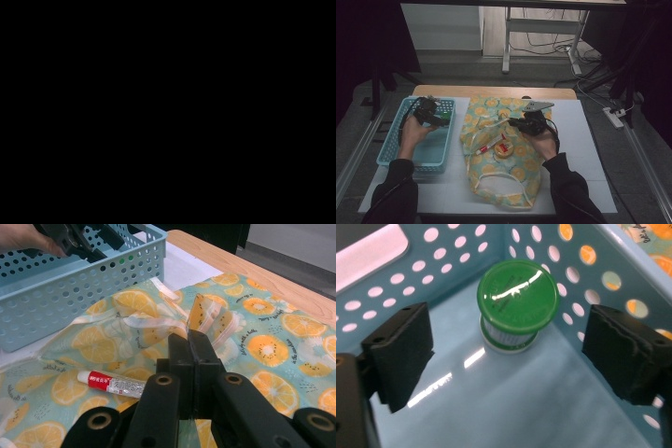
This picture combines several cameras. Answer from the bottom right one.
<question>Hey, how wide's the small green-capped jar near (516, 304) (centimetres)?</question>
<answer>3.9 cm</answer>
